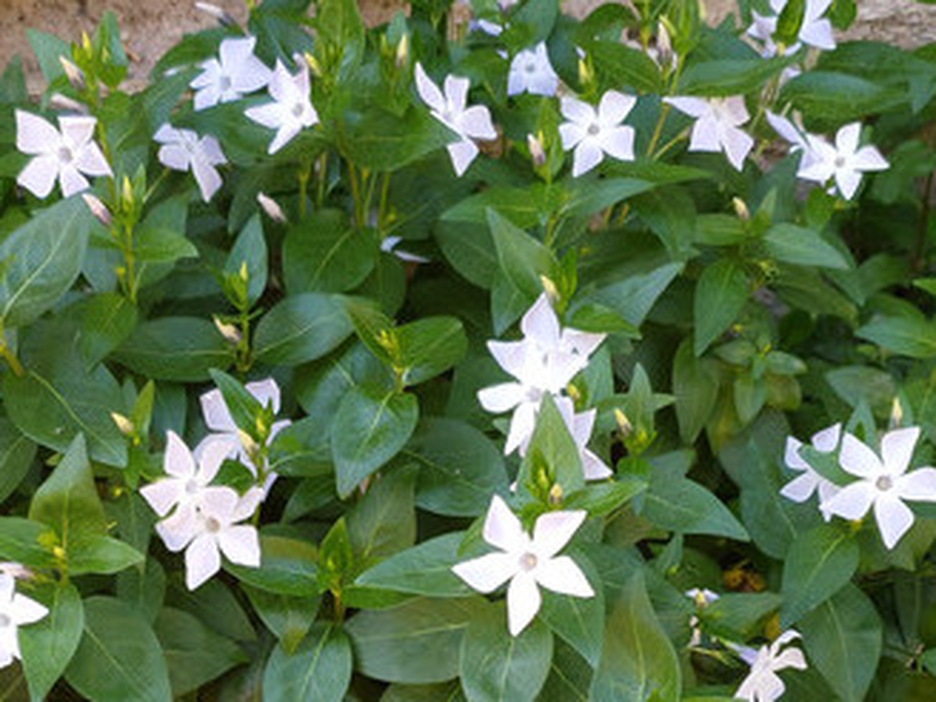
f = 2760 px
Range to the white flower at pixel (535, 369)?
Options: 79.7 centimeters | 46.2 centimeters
79.7 centimeters
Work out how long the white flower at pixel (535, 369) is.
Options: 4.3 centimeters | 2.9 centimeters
4.3 centimeters
